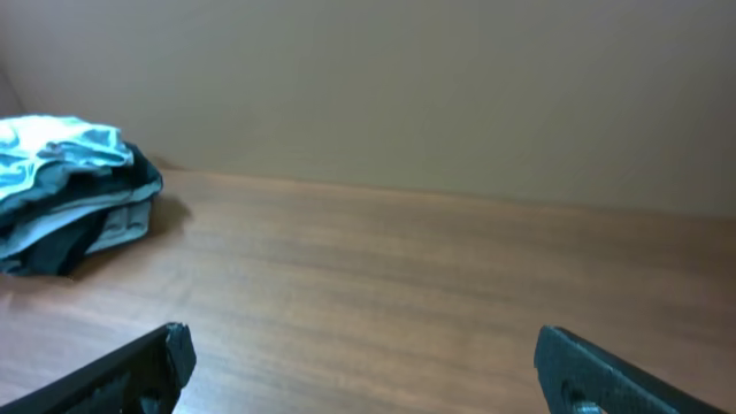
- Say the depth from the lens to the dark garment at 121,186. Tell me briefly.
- 21.3 inches from the camera.
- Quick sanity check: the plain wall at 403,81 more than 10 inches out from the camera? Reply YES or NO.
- YES
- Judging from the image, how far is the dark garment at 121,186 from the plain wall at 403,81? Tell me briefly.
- 17.4 inches or so.
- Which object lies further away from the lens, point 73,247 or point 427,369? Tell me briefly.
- Point 73,247 is farther.
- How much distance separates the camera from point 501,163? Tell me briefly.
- Its depth is about 22.6 inches.
